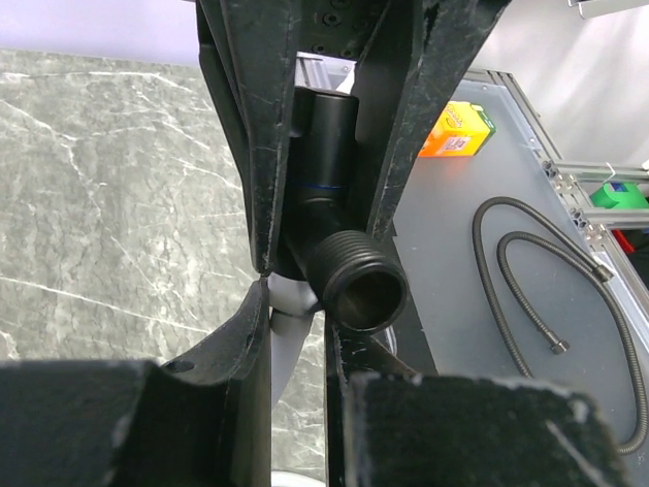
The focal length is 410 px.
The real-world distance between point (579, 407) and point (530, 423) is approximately 0.005 meters.
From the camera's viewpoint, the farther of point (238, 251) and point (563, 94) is point (563, 94).
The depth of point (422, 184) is 0.688 meters.
